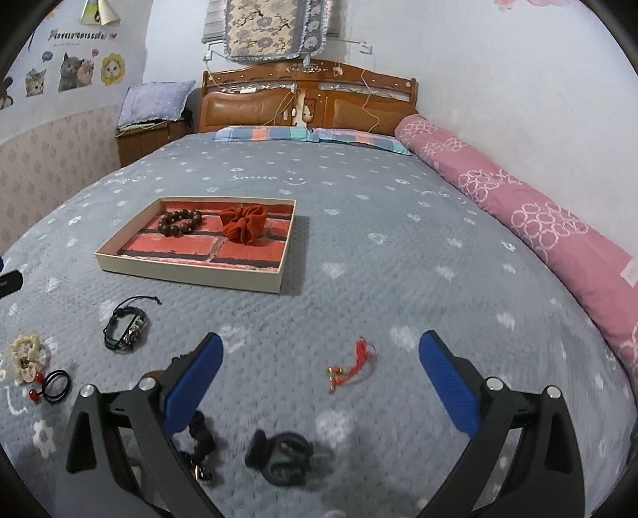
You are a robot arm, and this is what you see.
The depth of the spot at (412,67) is 148.9 centimeters.
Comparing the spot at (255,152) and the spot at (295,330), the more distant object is the spot at (255,152).
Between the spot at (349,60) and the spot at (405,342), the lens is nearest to the spot at (405,342).
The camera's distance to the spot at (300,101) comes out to 159.1 centimeters.
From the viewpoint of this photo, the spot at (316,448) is 16.1 centimeters away.
